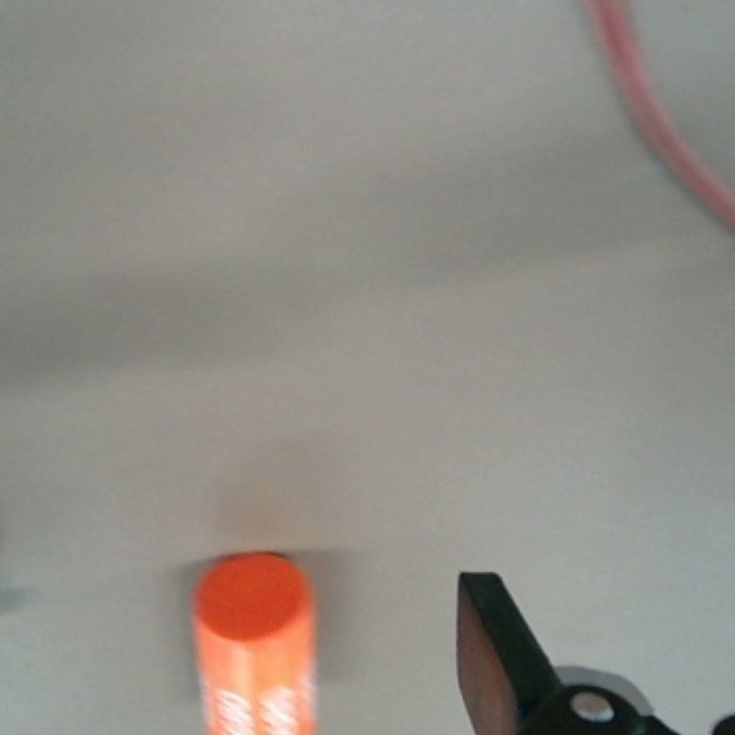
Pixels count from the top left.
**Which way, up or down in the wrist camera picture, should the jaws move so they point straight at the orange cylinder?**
Shift down.

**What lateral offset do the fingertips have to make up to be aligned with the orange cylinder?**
Approximately 3 mm right.

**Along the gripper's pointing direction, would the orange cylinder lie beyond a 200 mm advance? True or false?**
False.

